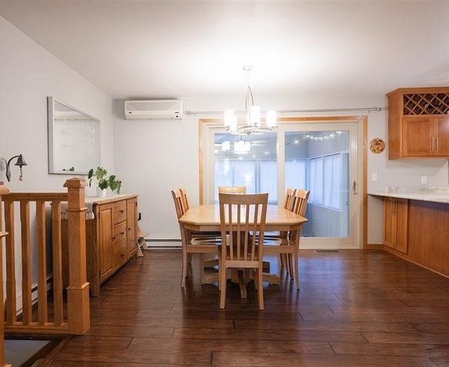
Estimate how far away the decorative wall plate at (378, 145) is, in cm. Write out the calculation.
Opposite edges: (377, 137), (377, 154)
Real size ≈ 24.7 cm
Apparent size = 154 - 137 = 17 px
Focal length ≈ 290 px
Distance from the camera = focal length · real size / apparent size = 290 · 24.7 / 17 = 421.4 cm
